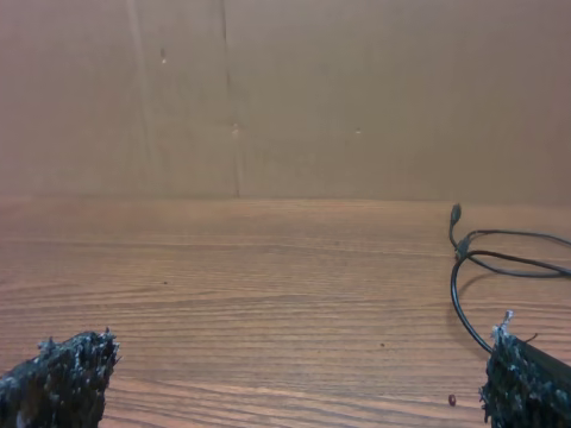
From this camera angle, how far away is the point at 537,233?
497 mm

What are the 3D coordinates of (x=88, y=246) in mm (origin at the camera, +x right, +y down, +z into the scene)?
(-264, 44, 531)

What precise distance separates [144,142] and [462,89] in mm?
498

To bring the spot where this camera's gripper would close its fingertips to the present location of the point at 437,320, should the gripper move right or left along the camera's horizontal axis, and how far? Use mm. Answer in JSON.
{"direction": "right", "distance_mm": 141}

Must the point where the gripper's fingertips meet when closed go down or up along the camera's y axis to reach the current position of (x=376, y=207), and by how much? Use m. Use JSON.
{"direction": "up", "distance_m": 0.045}

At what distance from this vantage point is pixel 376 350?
13.15 inches

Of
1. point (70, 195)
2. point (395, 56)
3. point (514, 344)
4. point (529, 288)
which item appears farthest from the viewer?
point (70, 195)

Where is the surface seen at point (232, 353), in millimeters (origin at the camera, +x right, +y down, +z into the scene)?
(-46, 123, 342)

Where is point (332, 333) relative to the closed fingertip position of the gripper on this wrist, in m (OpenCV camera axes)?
(0.040, 0.077, 0.262)

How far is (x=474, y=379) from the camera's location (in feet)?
0.981

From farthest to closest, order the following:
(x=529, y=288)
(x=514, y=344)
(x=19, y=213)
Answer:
(x=19, y=213) → (x=529, y=288) → (x=514, y=344)

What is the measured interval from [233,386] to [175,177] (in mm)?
431

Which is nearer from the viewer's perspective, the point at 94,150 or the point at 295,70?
the point at 295,70

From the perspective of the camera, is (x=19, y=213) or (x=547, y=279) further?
(x=19, y=213)

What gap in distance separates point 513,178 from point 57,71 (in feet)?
2.393

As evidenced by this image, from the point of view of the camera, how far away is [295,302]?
0.400m

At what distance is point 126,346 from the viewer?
0.358 meters

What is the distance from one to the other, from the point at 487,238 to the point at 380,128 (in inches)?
8.56

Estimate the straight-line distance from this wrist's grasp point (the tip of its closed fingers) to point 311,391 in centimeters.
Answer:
23.1

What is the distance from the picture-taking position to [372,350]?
334mm

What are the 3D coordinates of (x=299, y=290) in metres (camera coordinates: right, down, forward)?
(0.015, 0.083, 0.418)

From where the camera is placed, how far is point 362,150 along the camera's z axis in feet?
1.947

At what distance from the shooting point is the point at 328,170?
2.017 feet

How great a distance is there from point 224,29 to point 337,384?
1.601 ft

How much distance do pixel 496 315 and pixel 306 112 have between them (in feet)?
1.236

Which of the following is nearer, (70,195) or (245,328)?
(245,328)

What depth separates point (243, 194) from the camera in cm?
65.7
